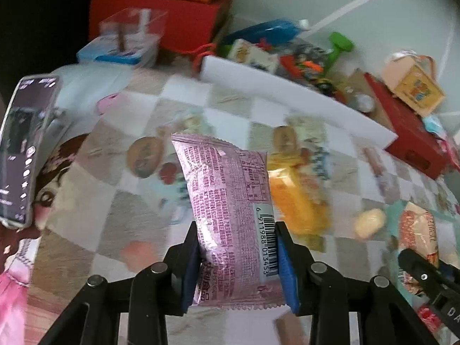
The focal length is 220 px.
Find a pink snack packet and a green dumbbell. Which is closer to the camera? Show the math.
Pink snack packet: pixel (226, 177), depth ≈ 10.3 cm
Green dumbbell: pixel (341, 44), depth ≈ 44.3 cm
Depths: 10.3 < 44.3
Closer to the camera: pink snack packet
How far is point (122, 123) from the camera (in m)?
0.220
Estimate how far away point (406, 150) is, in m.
0.435
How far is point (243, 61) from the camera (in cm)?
37.9
